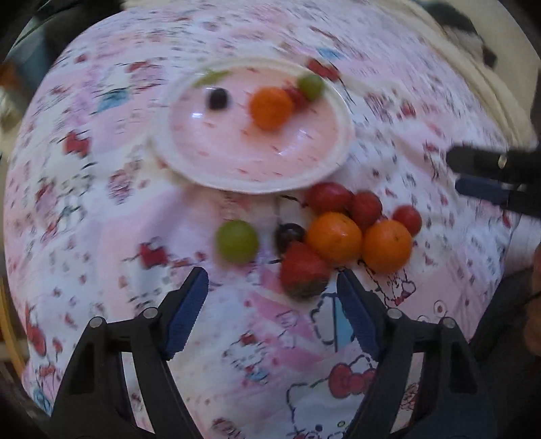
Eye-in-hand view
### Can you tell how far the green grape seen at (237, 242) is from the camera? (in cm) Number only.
13.8

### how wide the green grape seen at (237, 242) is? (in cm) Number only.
2.9

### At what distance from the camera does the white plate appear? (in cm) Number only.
17.2

